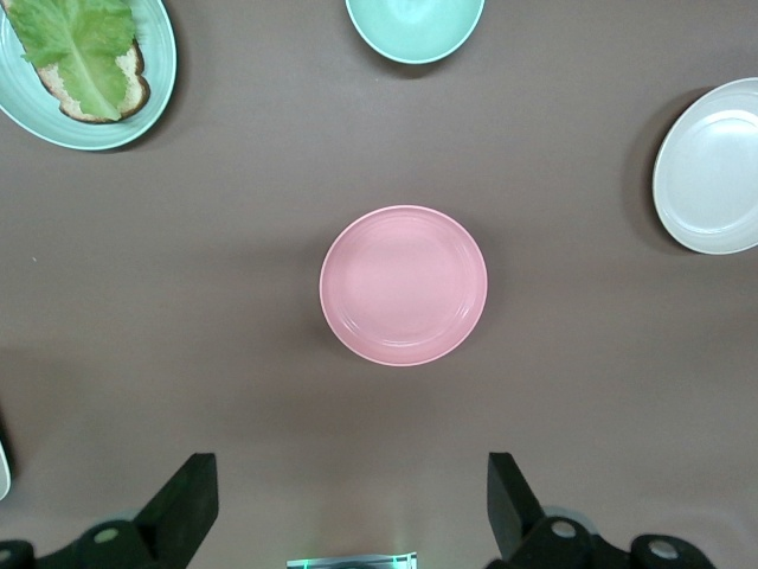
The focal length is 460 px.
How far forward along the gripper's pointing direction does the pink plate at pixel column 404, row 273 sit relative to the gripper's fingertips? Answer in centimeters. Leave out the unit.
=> 40.3
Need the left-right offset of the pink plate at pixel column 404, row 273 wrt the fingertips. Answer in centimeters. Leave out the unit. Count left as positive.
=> -3.6
